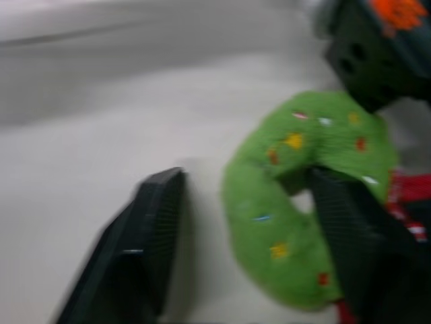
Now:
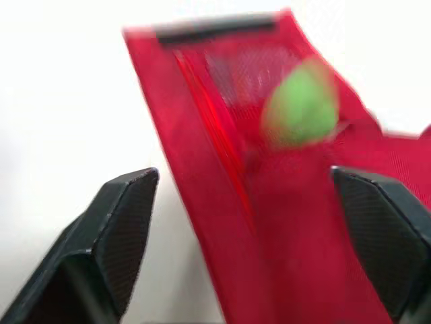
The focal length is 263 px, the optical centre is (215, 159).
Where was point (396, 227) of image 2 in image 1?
on the gripper
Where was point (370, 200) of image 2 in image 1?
on the gripper
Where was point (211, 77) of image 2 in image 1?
out of view
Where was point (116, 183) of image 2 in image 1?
on the gripper
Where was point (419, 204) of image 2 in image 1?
on the gripper
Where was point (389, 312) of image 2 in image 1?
on the gripper
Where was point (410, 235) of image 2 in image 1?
on the gripper
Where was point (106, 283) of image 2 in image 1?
on the gripper
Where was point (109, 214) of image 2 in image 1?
on the gripper
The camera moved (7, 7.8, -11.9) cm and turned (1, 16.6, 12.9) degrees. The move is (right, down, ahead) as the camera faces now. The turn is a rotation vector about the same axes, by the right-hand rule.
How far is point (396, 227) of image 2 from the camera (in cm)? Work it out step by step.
Same point in image 1: it moves with the camera, so can't triangulate
Depth by eye ≈ 6.4 cm
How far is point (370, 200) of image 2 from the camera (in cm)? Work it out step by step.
Same point in image 1: it moves with the camera, so can't triangulate
Depth by eye ≈ 7.5 cm
